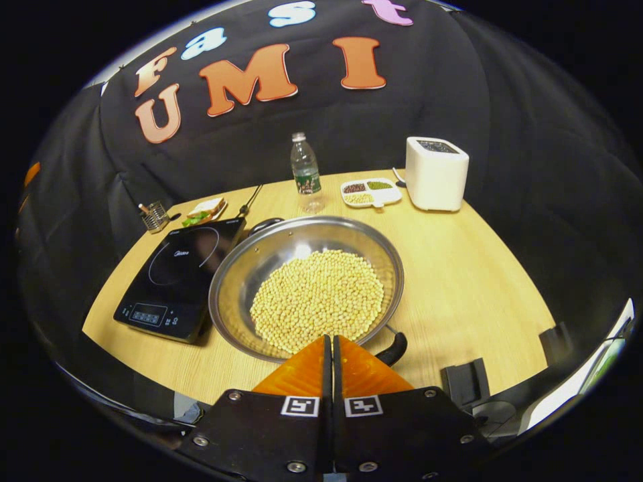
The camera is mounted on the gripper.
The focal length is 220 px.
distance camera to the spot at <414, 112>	24 inches
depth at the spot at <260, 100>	23 inches
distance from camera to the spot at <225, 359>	9 inches
